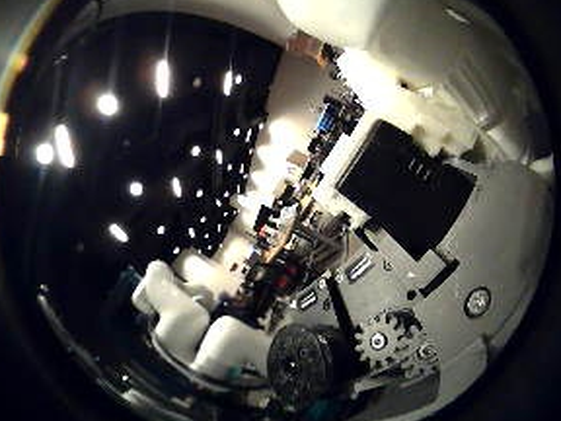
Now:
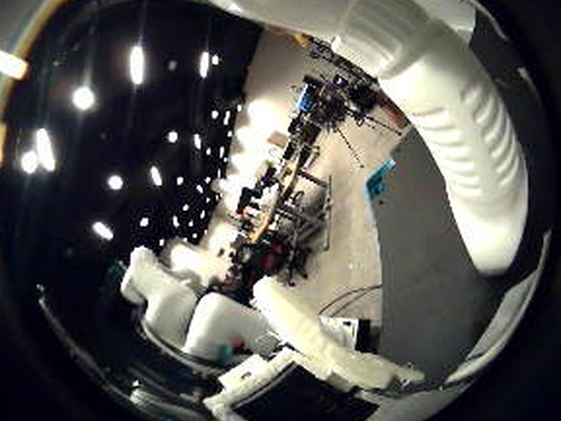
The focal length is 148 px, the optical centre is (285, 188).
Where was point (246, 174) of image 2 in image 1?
[265, 191]
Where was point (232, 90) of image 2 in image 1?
[254, 109]
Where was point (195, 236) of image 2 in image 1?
[210, 249]
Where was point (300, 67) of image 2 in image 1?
[321, 87]
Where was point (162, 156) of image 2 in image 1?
[184, 169]
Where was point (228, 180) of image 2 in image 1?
[247, 196]
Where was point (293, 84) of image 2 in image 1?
[313, 104]
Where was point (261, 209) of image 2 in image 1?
[279, 229]
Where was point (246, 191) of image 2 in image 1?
[264, 209]
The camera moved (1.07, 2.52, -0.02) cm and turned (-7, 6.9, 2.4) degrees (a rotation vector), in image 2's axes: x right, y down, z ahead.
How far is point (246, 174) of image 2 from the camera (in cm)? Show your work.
Same point in image 1: (265, 191)
Lens distortion: small
With the camera's turn undone = (265, 191) rotated by (7, -6.9, -2.4) degrees = (246, 174)
Shift in x = 246 - 246 = 0 px, too small to triangulate
Estimated depth ≈ 756.3 cm
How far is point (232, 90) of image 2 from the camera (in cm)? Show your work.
Same point in image 1: (254, 109)
Lens distortion: too large to triangulate
Estimated depth ≈ 493.0 cm
